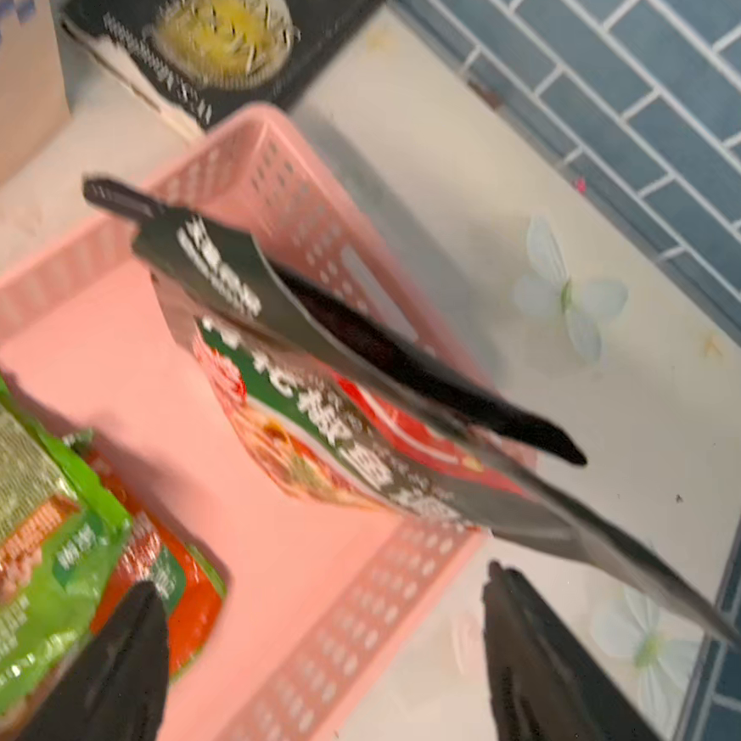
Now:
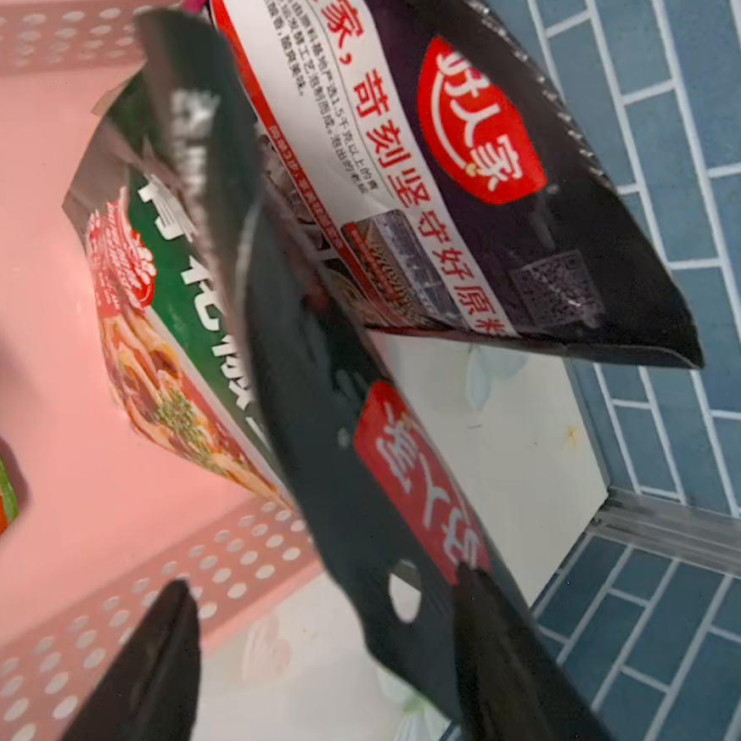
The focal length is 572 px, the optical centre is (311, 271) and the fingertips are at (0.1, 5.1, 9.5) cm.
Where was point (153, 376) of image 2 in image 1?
[273, 447]
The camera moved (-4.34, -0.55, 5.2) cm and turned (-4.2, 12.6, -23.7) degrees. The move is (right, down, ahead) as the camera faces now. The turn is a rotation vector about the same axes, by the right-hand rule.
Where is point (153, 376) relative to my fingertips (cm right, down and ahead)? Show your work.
Match in image 1: (273, 447)
Lens distortion: small, but non-square pixels can throw off triangulation
Depth by eye ≈ 19.9 cm
Right of the camera ≈ -5.5 cm
Down from the camera ≈ 3.4 cm
Offset = (right, down, depth) - fingertips = (-5.5, 3.4, 19.9) - (0.1, 5.1, 9.5) = (-5.6, -1.7, 10.4) cm
Between the fingers? no
